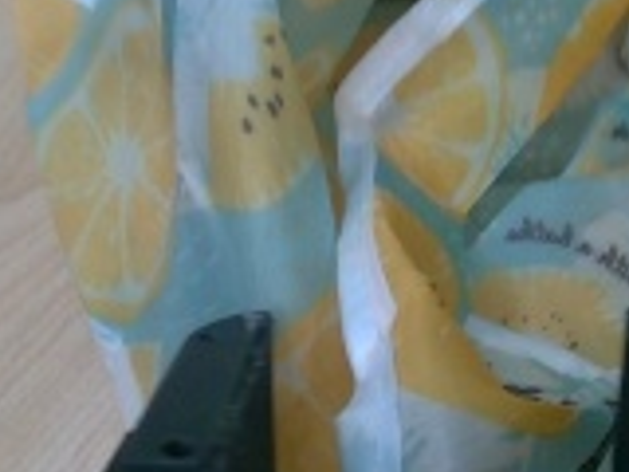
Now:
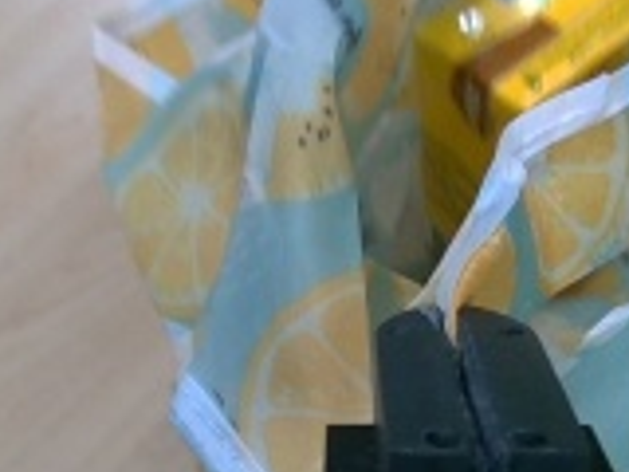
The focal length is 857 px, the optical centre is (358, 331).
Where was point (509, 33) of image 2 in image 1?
out of view
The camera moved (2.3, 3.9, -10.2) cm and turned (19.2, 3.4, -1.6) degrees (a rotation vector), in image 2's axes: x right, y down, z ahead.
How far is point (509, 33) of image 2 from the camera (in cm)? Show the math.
Match in image 1: out of view, so can't triangulate
Depth by eye ≈ 21.2 cm
